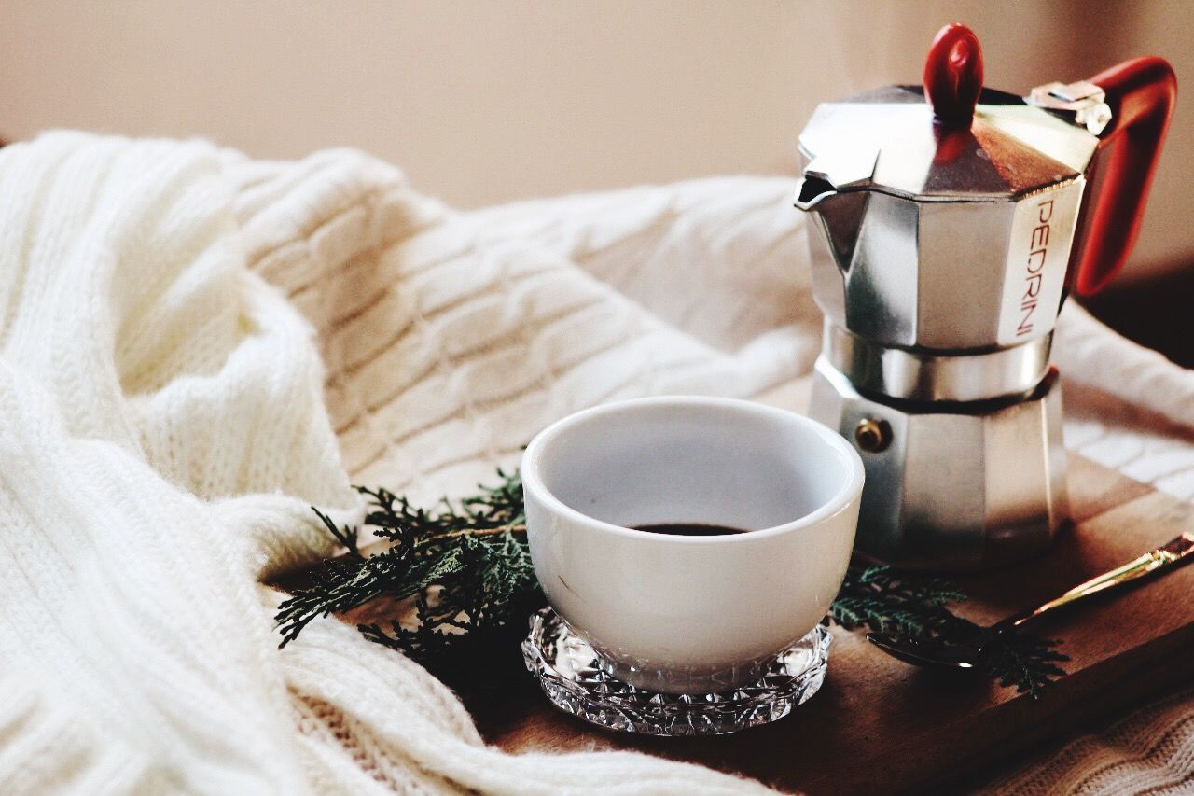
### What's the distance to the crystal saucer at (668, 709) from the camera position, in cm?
46.0 centimetres

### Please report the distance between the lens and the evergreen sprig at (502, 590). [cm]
48.8 centimetres

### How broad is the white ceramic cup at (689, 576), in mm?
85 millimetres

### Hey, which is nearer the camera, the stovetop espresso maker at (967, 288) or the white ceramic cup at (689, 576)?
the white ceramic cup

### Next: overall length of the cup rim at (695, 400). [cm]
9.0 centimetres

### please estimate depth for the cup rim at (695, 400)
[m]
0.493 metres

